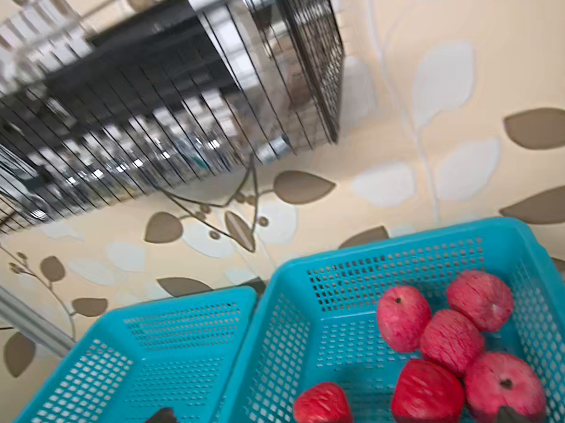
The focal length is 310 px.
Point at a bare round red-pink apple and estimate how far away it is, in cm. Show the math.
Position in the image: (402, 310)
Opposite edges: (389, 346), (413, 287)
Span in pixels = √((413 − 389)² + (346 − 287)²) = 64 px
True span ≈ 7.7 cm
Depth = focal length × true span / span in pixels = 310 × 7.7 / 64 = 37.3 cm
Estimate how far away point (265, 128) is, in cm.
19.8
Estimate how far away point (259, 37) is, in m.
0.162
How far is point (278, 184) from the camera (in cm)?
42.0
